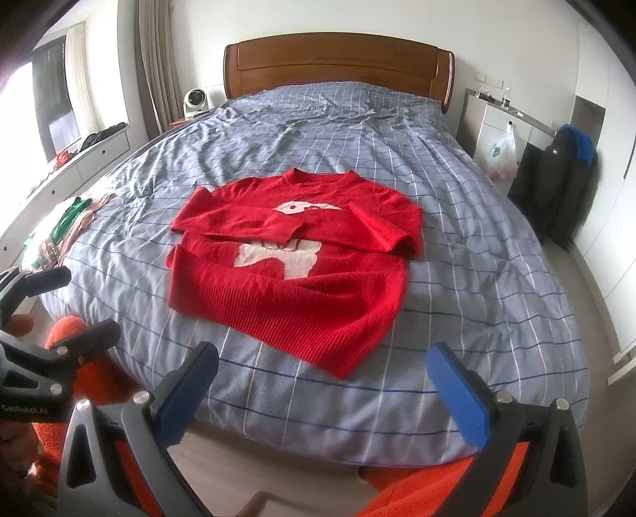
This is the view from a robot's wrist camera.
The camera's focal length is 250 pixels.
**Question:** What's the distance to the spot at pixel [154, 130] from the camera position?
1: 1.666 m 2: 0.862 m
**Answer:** 1

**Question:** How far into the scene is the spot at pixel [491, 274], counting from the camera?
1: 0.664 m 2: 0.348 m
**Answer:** 2

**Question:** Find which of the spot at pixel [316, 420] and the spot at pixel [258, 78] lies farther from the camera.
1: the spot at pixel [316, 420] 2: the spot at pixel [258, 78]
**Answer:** 2

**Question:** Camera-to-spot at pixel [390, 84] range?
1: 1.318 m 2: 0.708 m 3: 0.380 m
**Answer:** 1

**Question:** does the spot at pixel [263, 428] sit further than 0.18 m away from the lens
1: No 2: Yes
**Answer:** 2

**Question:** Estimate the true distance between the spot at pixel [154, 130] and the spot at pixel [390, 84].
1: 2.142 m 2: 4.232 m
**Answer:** 1

